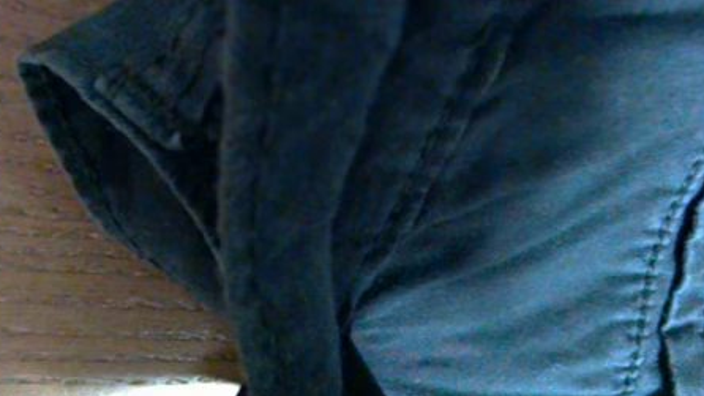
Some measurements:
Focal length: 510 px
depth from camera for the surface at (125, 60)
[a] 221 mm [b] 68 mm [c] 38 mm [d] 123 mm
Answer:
b
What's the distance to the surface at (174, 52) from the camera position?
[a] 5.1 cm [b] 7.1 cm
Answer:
b
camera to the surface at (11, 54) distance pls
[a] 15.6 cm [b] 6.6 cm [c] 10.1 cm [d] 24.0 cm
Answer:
b
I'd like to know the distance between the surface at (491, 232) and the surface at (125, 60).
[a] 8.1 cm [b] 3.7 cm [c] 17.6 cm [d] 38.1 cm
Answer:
a
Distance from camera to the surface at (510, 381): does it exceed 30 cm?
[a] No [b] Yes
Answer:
a
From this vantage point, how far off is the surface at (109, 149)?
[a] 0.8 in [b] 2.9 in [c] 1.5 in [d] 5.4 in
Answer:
b
